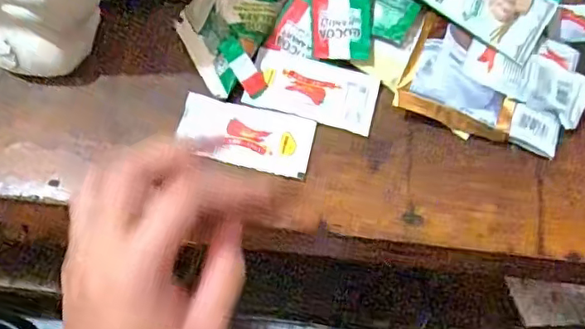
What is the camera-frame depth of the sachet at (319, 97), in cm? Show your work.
Opposite edges: (242, 94), (370, 129)
Physical span parallel to the image plane ≈ 8.1 cm
Span in pixels = √((370 − 242)² + (129 − 94)²) = 133 px
Focal length ≈ 560 px
Distance = focal length × physical span ÷ span in pixels = 560 × 8.1 ÷ 133 = 34.1 cm
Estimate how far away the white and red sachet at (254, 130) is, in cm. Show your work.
Opposite edges: (179, 120), (310, 151)
Physical span parallel to the image plane ≈ 7.9 cm
Span in pixels = √((310 − 179)² + (151 − 120)²) = 135 px
Distance = focal length × physical span ÷ span in pixels = 560 × 7.9 ÷ 135 = 32.8 cm
